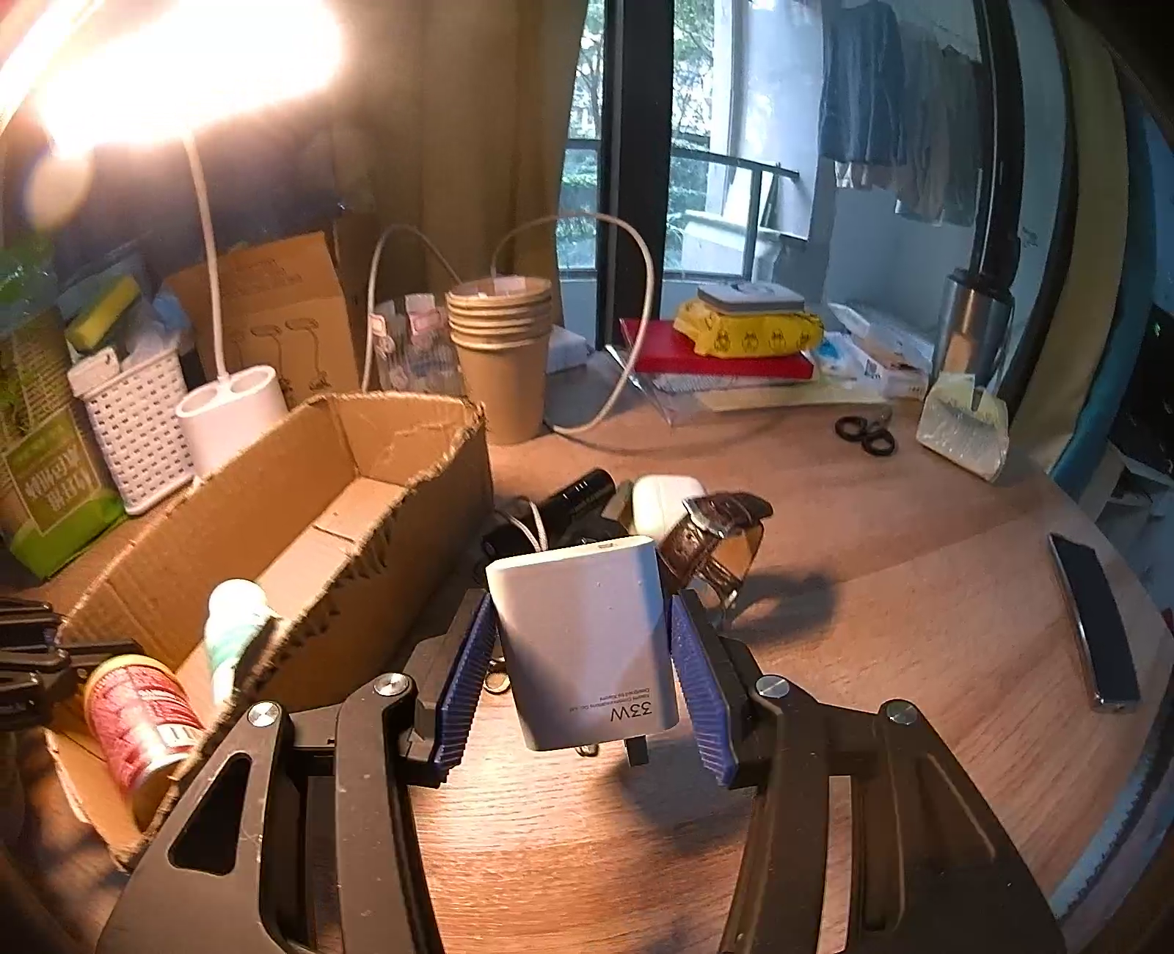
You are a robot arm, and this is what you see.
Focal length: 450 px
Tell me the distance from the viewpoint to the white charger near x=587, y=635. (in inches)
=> Approx. 4.4 in
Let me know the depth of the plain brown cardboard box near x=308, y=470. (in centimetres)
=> Approx. 24.7 cm
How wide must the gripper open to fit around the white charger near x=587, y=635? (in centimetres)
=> Approx. 4.2 cm
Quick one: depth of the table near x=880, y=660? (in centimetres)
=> Approx. 17.7 cm
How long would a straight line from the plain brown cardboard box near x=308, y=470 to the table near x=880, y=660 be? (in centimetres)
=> Approx. 34.2 cm
